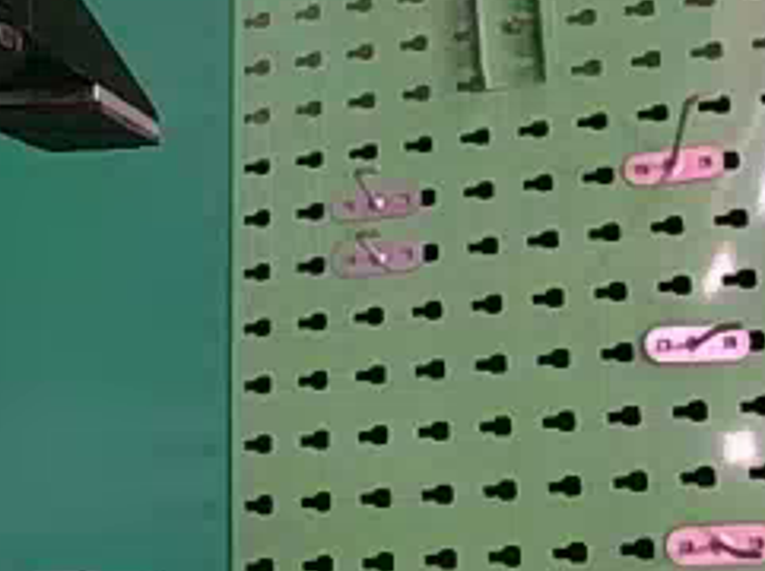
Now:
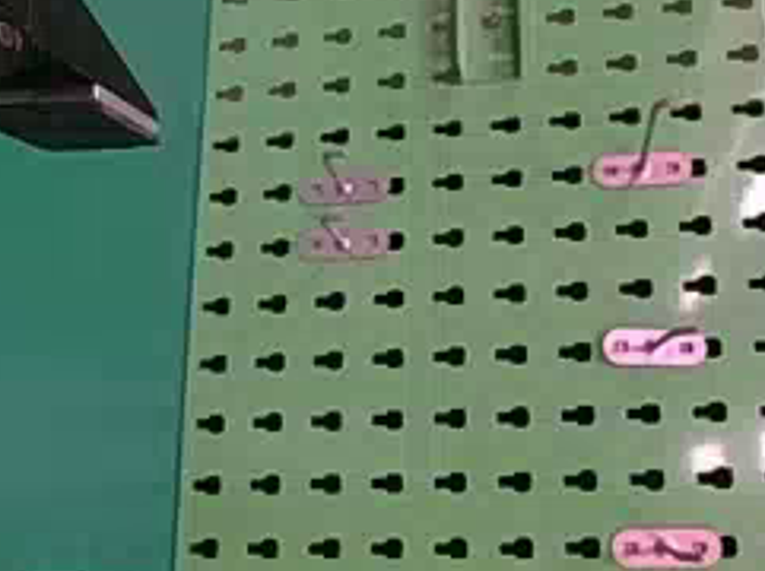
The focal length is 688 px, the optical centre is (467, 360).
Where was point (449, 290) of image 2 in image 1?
[486, 298]
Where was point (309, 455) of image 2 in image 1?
[358, 470]
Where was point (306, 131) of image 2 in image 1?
[334, 149]
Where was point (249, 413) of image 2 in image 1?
[295, 432]
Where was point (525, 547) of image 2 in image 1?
[579, 551]
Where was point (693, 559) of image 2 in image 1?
[750, 556]
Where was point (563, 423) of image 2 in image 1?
[609, 425]
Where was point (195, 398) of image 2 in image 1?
[241, 420]
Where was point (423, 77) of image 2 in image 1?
[448, 87]
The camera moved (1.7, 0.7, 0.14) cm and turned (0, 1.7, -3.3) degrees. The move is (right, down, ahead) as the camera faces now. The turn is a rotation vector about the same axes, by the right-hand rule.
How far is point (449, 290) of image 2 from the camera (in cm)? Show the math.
Same point in image 1: (486, 298)
Lens distortion: small
Without the rotation = (486, 298) rotated by (0, -1.7, 3.3) degrees = (469, 299)
Shift in x = 469 − 449 = 20 px
Pixels from centre = 469 − 467 = 2 px
Depth = (focal length × move right − pixels from centre × move ahead) / shift = (688 × 1.7 − 2 × 0.14) / 20 = (1169.6 − 0.28) / 20 = 1169.32 / 20 = 58.5 cm
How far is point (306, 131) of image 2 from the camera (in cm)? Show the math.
Same point in image 1: (334, 149)
Lens distortion: small
Without the rotation = (334, 149) rotated by (0, -1.7, 3.3) degrees = (325, 140)
Shift in x = 325 − 306 = 19 px
Pixels from centre = 325 − 467 = -142 px
Depth = (focal length × move right − pixels from centre × move ahead) / shift = (688 × 1.7 − (-142) × 0.14) / 19 = (1169.6 − (-19.88)) / 19 = 1189.48 / 19 = 62.6 cm
